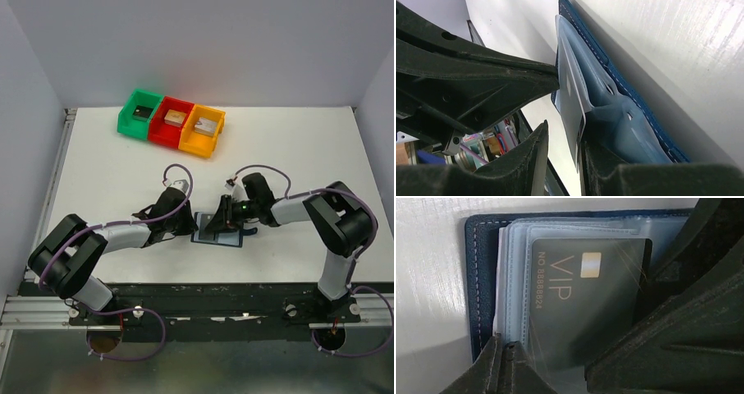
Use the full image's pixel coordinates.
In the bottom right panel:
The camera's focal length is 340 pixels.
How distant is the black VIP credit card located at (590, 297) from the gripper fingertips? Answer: The black VIP credit card located at (590, 297) is 4.2 centimetres away.
